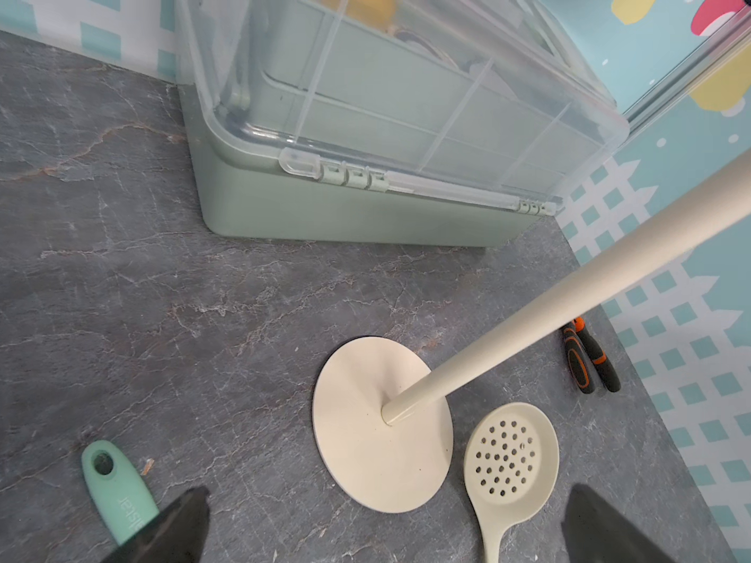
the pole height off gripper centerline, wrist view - Up 6.7cm
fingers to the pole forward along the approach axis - 5.7cm
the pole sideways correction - Right 11.4cm
